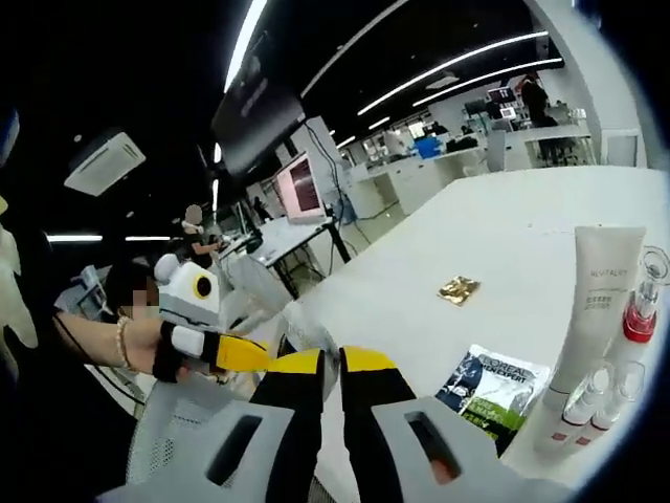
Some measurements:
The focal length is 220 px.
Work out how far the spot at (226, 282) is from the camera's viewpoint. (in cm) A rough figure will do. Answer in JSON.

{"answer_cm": 181}

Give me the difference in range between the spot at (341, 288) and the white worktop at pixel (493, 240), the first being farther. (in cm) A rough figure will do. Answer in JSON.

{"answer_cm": 15}

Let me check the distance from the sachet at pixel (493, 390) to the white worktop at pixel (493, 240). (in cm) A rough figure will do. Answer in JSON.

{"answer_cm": 36}

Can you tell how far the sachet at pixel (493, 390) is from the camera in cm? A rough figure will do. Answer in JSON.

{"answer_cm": 16}

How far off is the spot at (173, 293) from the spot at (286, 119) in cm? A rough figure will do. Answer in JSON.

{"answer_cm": 55}

